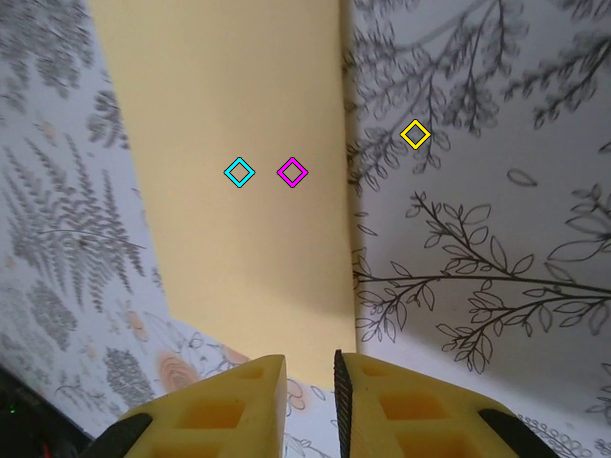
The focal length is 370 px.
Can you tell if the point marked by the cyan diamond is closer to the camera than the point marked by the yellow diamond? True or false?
False.
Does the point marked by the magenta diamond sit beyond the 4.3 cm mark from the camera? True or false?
True.
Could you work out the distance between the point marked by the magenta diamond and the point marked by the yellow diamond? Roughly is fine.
Approximately 4 cm.
